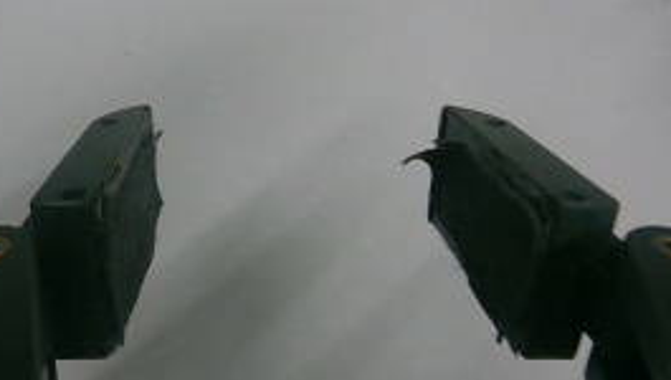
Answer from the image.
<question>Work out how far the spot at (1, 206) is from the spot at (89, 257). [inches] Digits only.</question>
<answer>2.5</answer>
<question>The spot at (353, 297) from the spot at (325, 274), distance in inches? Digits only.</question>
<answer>0.3</answer>
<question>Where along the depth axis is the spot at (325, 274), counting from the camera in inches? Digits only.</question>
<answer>5.3</answer>
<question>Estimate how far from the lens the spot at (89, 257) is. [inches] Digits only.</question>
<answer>2.8</answer>
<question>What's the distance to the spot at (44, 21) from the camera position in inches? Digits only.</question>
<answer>5.3</answer>
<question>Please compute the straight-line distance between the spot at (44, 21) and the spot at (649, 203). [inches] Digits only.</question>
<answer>7.0</answer>
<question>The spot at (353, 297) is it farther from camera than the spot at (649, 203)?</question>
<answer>Nope.</answer>
